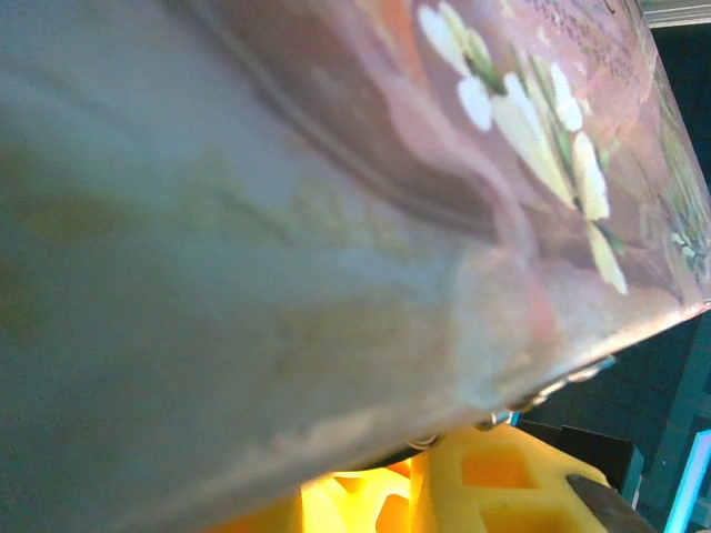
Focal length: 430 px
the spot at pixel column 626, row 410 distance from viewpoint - 58.8 centimetres
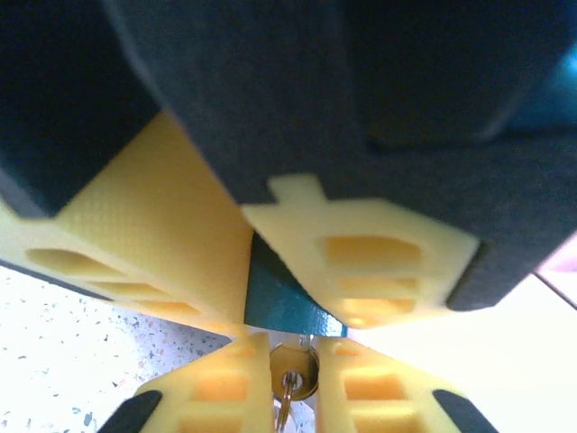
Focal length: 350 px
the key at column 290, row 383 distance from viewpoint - 8.7 centimetres
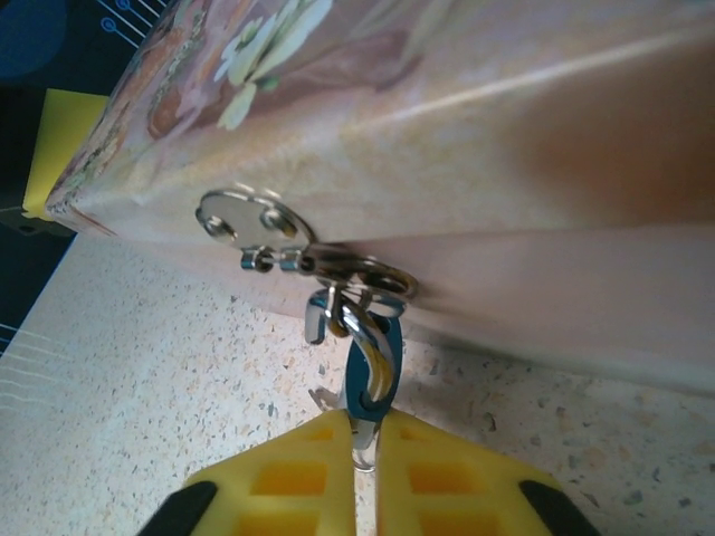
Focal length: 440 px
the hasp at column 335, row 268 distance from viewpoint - 7.3 centimetres
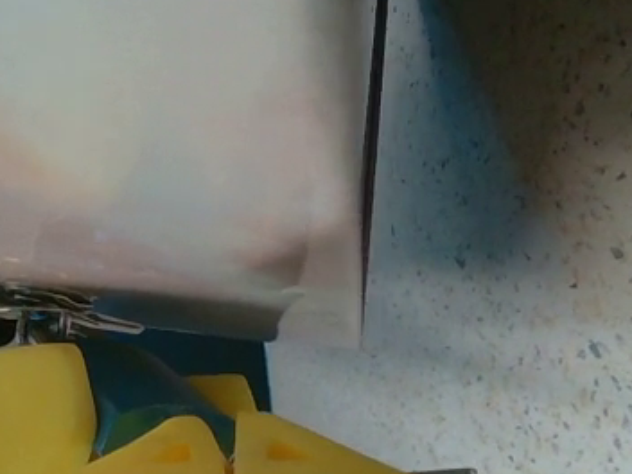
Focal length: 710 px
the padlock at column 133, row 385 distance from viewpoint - 10.0 centimetres
